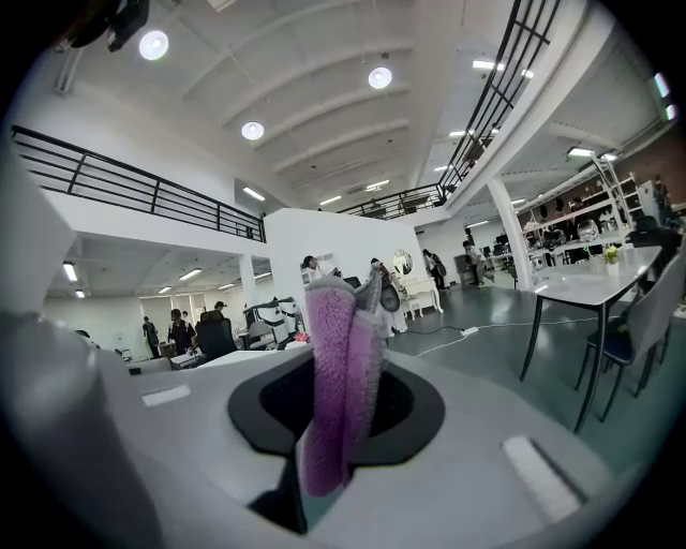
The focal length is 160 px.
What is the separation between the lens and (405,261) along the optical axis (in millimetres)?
3613

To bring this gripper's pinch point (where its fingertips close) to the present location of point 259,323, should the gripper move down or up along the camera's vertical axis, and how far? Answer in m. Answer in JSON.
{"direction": "down", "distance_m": 1.022}

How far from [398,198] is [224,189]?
559.9 cm

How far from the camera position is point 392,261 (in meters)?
3.659

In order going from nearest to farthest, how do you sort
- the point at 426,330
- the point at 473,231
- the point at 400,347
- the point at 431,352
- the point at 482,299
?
the point at 431,352, the point at 400,347, the point at 426,330, the point at 482,299, the point at 473,231

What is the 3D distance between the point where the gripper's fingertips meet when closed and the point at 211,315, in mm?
2698

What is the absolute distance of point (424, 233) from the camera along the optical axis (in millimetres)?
5739

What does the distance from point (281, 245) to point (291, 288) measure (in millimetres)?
1273

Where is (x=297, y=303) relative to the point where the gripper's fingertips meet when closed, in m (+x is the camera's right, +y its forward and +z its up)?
(-1.133, 3.980, -0.902)

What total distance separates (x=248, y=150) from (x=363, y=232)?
4.921 m

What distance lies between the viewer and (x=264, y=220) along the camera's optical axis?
4689 mm

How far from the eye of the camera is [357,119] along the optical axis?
4.361 metres

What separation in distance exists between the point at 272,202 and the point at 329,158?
293.2 cm

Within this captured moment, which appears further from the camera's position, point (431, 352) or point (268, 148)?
point (268, 148)

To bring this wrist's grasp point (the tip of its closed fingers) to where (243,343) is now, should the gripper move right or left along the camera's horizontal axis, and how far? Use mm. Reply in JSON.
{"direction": "left", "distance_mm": 1363}

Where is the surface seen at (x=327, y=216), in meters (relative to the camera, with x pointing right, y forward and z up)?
(-0.360, 4.118, 1.338)

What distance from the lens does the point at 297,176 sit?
630.7 cm

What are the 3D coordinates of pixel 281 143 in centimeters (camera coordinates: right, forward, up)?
(-211.0, 471.0, 437.9)

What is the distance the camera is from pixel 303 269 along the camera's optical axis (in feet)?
13.449

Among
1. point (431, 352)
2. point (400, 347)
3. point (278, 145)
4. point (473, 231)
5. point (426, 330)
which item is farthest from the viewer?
point (473, 231)

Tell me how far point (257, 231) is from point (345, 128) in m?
4.638

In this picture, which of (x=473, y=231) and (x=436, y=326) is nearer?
(x=436, y=326)

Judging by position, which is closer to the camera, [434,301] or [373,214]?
[434,301]

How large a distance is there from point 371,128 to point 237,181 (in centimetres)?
509.3

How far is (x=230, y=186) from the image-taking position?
12.971ft

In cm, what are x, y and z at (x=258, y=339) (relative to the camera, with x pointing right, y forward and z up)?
(-161.2, 282.7, -141.3)

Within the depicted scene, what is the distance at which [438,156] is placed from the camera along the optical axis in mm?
5284
